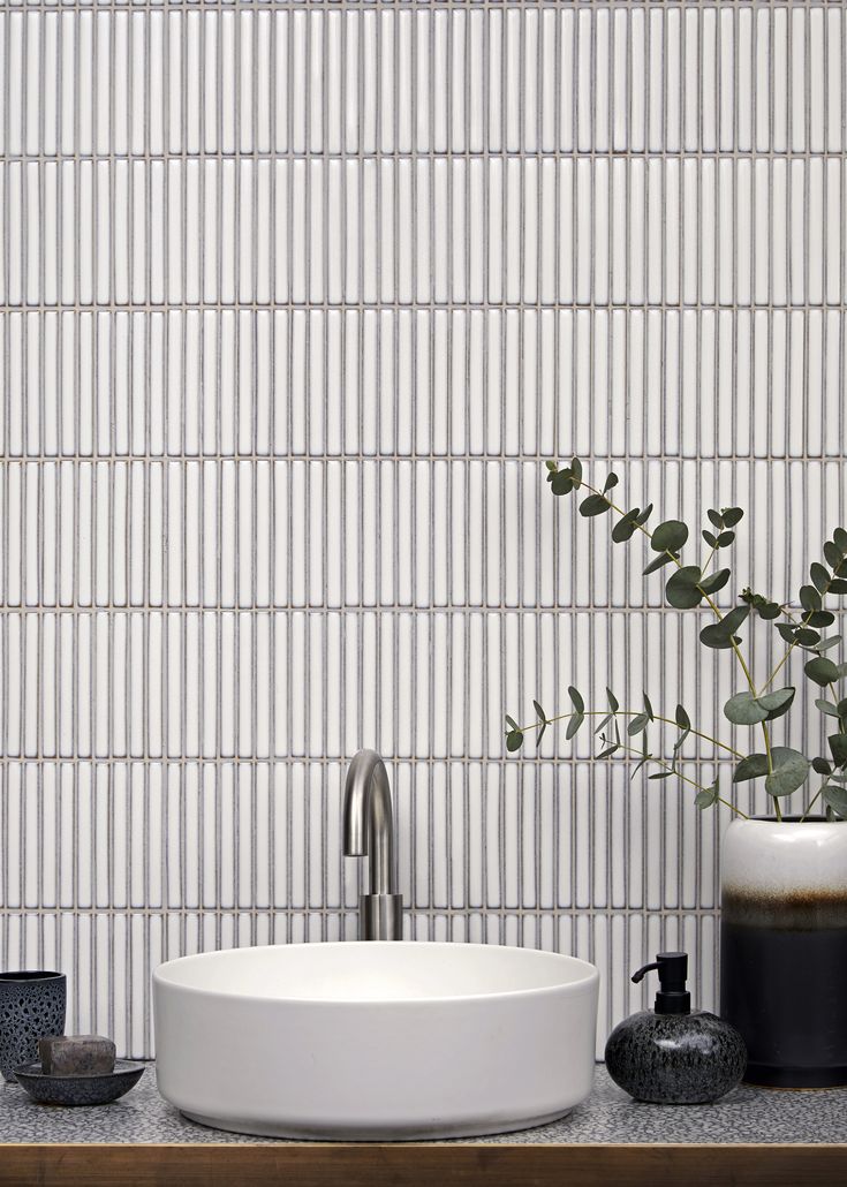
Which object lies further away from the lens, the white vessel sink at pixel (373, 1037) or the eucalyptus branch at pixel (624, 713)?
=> The eucalyptus branch lies farther out.
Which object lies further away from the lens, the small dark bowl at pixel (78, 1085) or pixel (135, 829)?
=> Pixel (135, 829) lies farther out.
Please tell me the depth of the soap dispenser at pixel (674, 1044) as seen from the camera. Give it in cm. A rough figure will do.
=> Its depth is about 187 centimeters.
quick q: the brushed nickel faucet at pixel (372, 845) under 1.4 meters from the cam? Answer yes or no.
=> No.
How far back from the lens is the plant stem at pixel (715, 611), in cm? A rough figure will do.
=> About 211 centimeters from the camera.
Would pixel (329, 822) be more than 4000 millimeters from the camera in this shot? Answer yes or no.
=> No.
